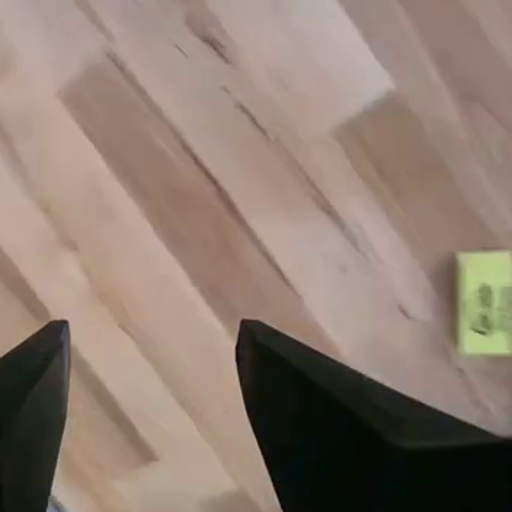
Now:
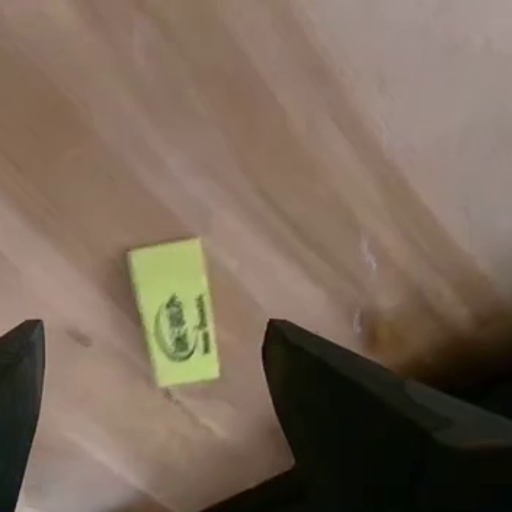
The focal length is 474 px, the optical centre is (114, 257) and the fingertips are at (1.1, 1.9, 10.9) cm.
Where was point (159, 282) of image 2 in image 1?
[475, 275]
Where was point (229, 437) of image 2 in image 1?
[501, 417]
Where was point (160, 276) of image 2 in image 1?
[478, 271]
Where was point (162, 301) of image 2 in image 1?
[475, 288]
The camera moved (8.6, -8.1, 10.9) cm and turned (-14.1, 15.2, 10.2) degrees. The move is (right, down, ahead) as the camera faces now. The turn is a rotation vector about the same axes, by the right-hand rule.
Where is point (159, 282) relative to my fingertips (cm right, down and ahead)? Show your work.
Same point in image 1: (475, 275)
Lens distortion: small
With the camera's turn undone = (475, 275) rotated by (14.1, -15.2, -10.2) degrees = (303, 115)
Disparity in y = 115 - 282 = -167 px
Pixels from centre = 115 - 257 = -142 px
Depth = (focal length × move down - pixels from centre × move ahead) / disparity = (474 × (-8.1) - (-142) × 10.9) / (-167) = (-3839.4 - (-1547.8)) / (-167) = -2291.6 / (-167) = 13.7 cm
Right of the camera = (x - centre x) × depth / focal length = (159 - 114) × 13.7 / 474 = 1.3 cm
Down from the camera = (y - centre y) × depth / focal length = (282 - 257) × 13.7 / 474 = 0.7 cm
From the fingertips = (right, down, depth) - fingertips = (1.3, 0.7, 13.7) - (1.1, 1.9, 10.9) = (0.2, -1.2, 2.8) cm
Between the fingers? no
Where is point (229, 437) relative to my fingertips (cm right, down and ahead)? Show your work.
Same point in image 1: (501, 417)
Lens distortion: small
With the camera's turn undone = (501, 417) rotated by (14.1, -15.2, -10.2) degrees = (326, 233)
Disparity in y = 233 - 437 = -204 px
Pixels from centre = 233 - 257 = -24 px
Depth = (focal length × move down - pixels from centre × move ahead) / disparity = (474 × (-8.1) - (-24) × 10.9) / (-204) = (-3839.4 - (-261.6)) / (-204) = -3577.8 / (-204) = 17.5 cm
Right of the camera = (x - centre x) × depth / focal length = (229 - 114) × 17.5 / 474 = 4.2 cm
Down from the camera = (y - centre y) × depth / focal length = (437 - 257) × 17.5 / 474 = 6.6 cm
From the fingertips = (right, down, depth) - fingertips = (4.2, 6.6, 17.5) - (1.1, 1.9, 10.9) = (3.1, 4.7, 6.6) cm
Between the fingers? no
